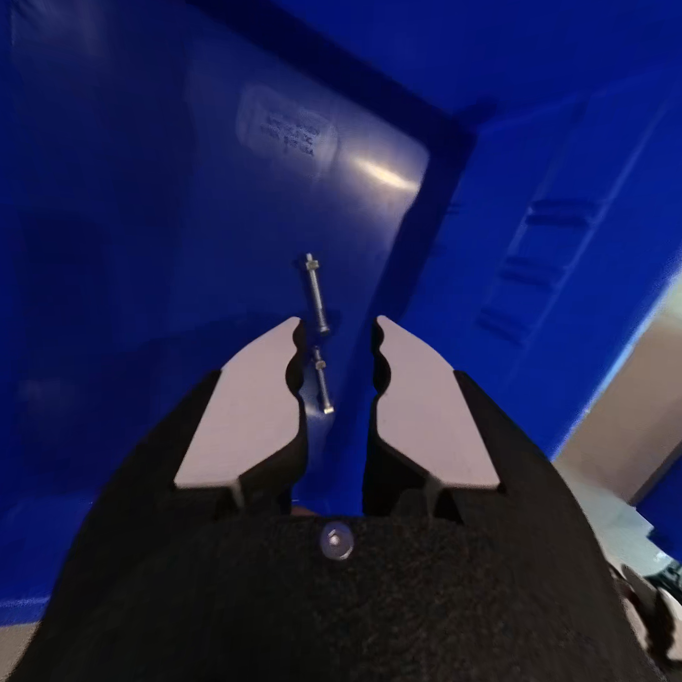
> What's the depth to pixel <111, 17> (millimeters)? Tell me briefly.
100 mm, roughly.
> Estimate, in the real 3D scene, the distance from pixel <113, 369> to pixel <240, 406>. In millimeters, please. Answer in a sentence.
I get 110 mm.
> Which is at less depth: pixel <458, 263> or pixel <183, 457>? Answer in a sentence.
The nearer one is pixel <183, 457>.
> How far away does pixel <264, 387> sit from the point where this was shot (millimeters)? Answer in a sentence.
It's roughly 86 mm from the lens.
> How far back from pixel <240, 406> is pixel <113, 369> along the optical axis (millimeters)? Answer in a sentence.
Pixel <113, 369> sits 66 mm further back.
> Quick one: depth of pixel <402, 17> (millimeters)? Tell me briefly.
Approximately 98 mm.
